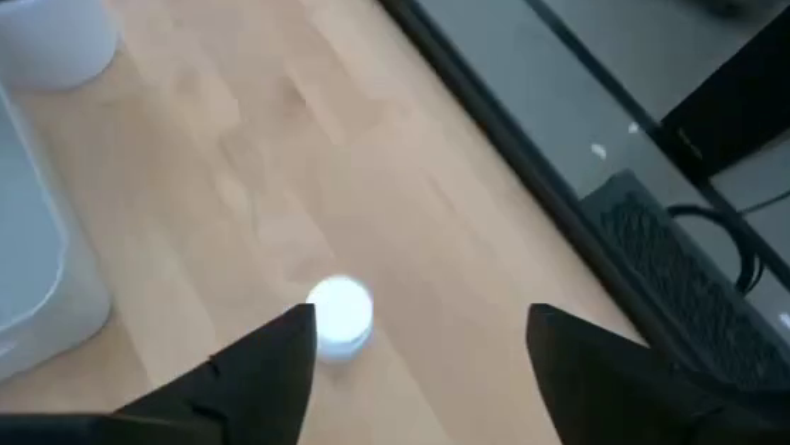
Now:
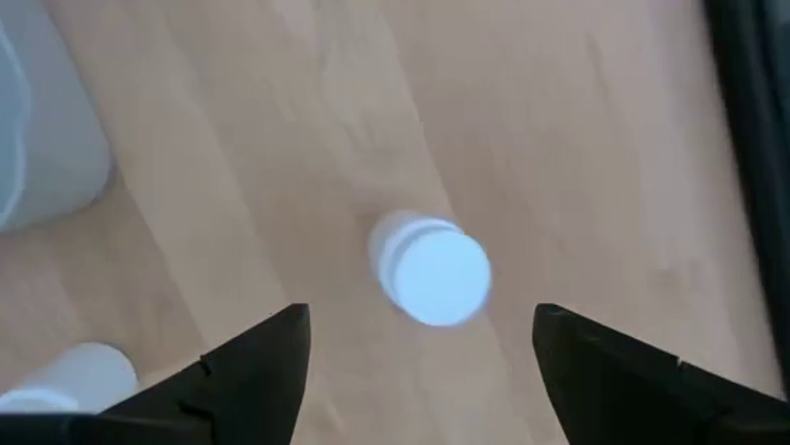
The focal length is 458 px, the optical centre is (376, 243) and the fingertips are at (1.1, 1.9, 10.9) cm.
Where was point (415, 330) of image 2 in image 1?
[355, 395]
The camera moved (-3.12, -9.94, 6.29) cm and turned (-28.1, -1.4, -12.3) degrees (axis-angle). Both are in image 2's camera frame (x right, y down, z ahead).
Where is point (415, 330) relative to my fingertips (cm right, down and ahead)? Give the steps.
Match in image 1: (355, 395)
Lens distortion: small
Corrected for the turn = (355, 395) rotated by (28.1, 1.4, 12.3) degrees = (360, 160)
Parallax in y = 160 - 330 = -170 px
Pixels from centre = 160 - 243 = -83 px
Depth = (focal length * move down - pixels from centre * move ahead) / parallax = (458 * (-9.94) - (-83) * 6.29) / (-170) = (-4552.52 - (-522.07)) / (-170) = -4030.45 / (-170) = 23.7 cm
Right of the camera = (x - centre x) * depth / focal length = (415 - 376) * 23.7 / 458 = 2.0 cm
Down from the camera = (y - centre y) * depth / focal length = (330 - 243) * 23.7 / 458 = 4.5 cm
Offset = (right, down, depth) - fingertips = (2.0, 4.5, 23.7) - (1.1, 1.9, 10.9) = (0.9, 2.6, 12.8) cm
Between the fingers? no
